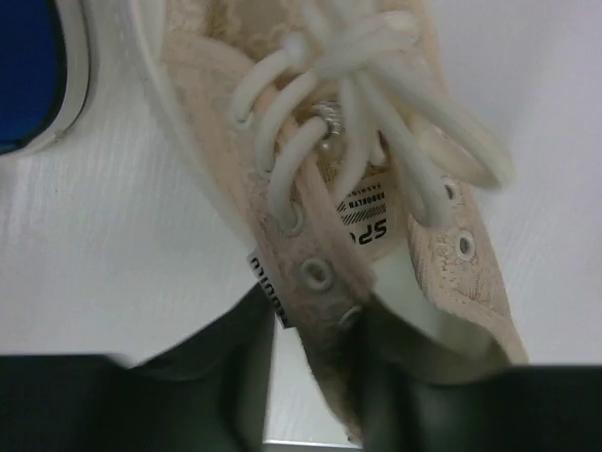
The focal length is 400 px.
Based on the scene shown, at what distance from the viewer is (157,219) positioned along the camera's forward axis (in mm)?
166

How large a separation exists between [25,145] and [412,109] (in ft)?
0.386

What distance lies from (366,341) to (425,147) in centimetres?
5.5

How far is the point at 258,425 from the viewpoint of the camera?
0.073 meters

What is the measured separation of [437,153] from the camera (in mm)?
112

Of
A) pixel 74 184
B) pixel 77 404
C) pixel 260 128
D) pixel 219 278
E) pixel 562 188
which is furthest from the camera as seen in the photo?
pixel 562 188

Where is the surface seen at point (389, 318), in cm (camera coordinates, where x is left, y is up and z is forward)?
(-2.2, -2.3, 9.9)

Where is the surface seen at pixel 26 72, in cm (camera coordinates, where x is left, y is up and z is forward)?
(7.5, 4.2, 11.1)

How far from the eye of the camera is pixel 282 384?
202 mm

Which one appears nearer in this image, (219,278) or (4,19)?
(4,19)

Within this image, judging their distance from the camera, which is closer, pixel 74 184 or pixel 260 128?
pixel 260 128

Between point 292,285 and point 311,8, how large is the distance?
0.072m

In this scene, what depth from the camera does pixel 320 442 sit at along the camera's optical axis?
218 millimetres

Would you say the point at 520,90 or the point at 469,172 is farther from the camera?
the point at 520,90

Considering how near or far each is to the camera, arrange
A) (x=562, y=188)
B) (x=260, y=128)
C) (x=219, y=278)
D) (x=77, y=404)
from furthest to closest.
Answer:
(x=562, y=188), (x=219, y=278), (x=260, y=128), (x=77, y=404)

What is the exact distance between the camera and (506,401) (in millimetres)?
31

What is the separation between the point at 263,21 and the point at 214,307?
4.73 inches

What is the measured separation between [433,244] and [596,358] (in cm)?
21.1

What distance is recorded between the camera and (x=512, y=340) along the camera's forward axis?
13.0 cm

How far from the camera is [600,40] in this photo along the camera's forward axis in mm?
183

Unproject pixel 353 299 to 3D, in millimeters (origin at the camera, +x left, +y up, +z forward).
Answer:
(-14, -19, 103)

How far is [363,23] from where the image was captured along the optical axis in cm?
10.0

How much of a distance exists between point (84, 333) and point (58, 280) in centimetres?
2.6
